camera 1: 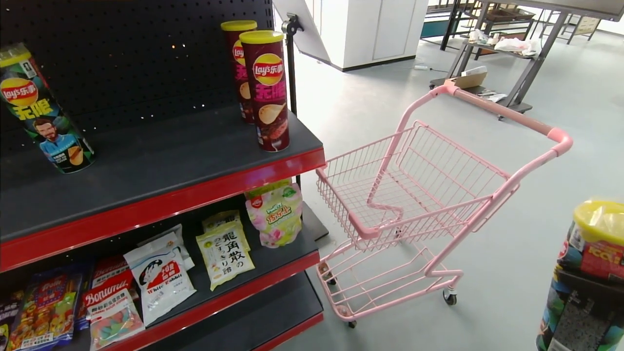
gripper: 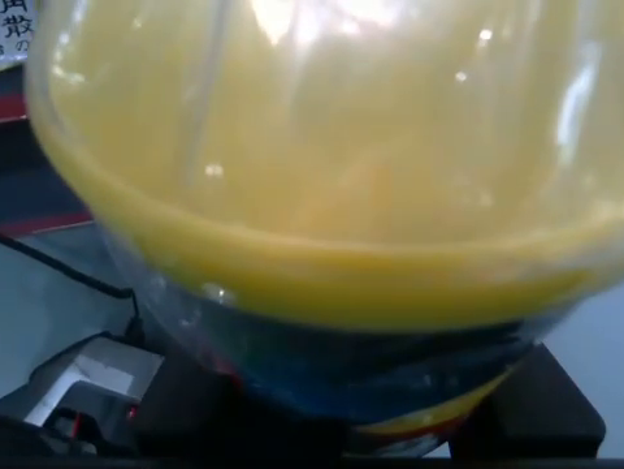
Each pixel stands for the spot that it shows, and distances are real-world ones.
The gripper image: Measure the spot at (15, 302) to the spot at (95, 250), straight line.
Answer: 20.3 centimeters
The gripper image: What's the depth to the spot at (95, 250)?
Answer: 106.7 centimeters
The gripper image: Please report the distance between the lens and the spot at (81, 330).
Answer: 93.5 centimeters
